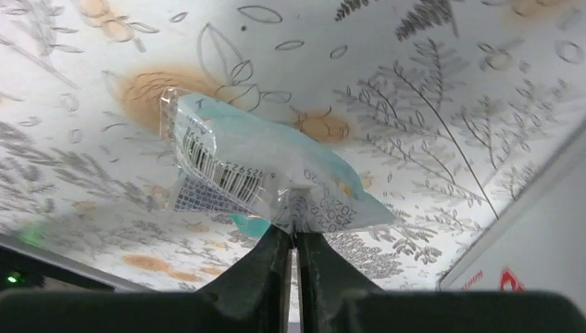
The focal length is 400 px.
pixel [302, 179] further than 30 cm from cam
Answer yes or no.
no
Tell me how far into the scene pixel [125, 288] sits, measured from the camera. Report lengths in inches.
about 16.0 in
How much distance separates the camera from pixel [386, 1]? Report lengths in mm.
about 107 mm
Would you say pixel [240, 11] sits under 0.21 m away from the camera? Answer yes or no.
yes
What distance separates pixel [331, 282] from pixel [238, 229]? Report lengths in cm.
about 17.8 cm
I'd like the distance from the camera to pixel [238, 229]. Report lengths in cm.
about 25.4 cm
